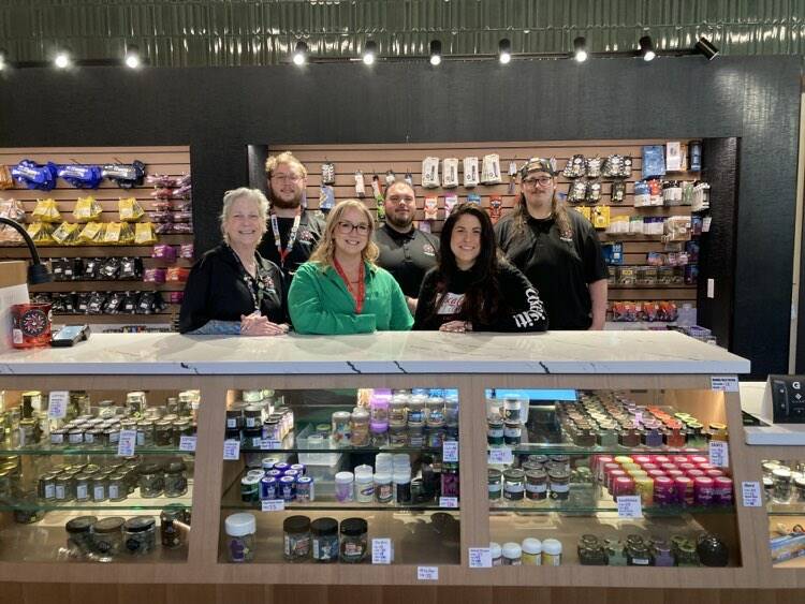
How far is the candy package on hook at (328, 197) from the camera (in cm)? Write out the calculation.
Opposite edges: (326, 184), (326, 212)
True span ≈ 23.6 cm
Apparent span = 212 - 184 = 28 px
Focal length ≈ 590 px
Distance from the camera = focal length * true span / apparent span = 590 * 23.6 / 28 = 497.3 cm
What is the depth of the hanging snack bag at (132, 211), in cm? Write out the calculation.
Opposite edges: (117, 210), (144, 210)
True span ≈ 23.0 cm
Apparent span = 144 - 117 = 27 px
Distance from the camera = focal length * true span / apparent span = 590 * 23.0 / 27 = 502.6 cm
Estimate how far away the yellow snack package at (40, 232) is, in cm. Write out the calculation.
Opposite edges: (26, 230), (53, 230)
True span ≈ 24.0 cm
Apparent span = 53 - 26 = 27 px
Distance from the camera = focal length * true span / apparent span = 590 * 24.0 / 27 = 524.4 cm
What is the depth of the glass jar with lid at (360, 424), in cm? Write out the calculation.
Opposite edges: (360, 406), (360, 446)
True span ≈ 14.2 cm
Apparent span = 446 - 406 = 40 px
Distance from the camera = focal length * true span / apparent span = 590 * 14.2 / 40 = 209.4 cm
